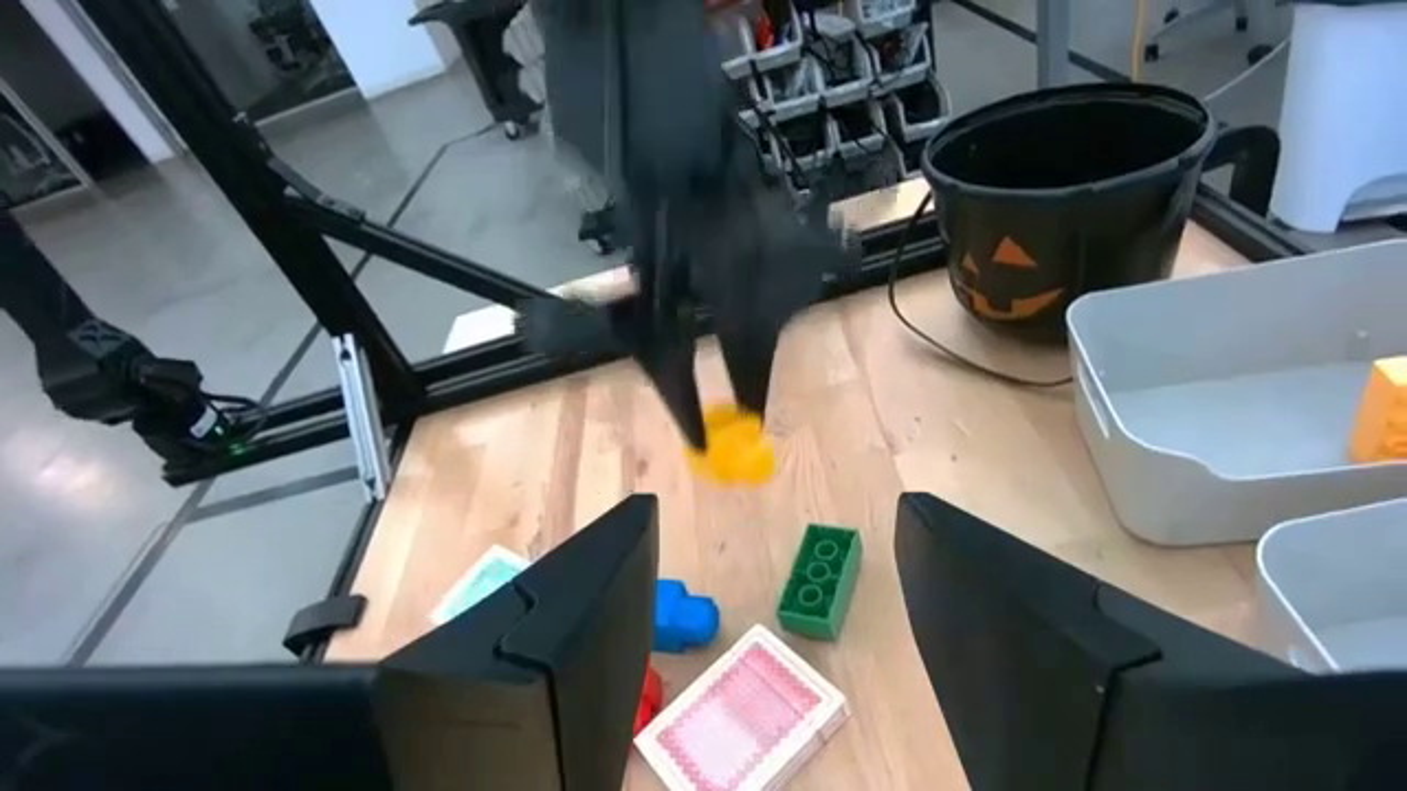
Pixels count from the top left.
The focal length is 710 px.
**check: width of the green block at (814, 605) < 83mm?**
Yes

**Along whichever side is longest, how long is the green block at (814, 605) in mm?**
69

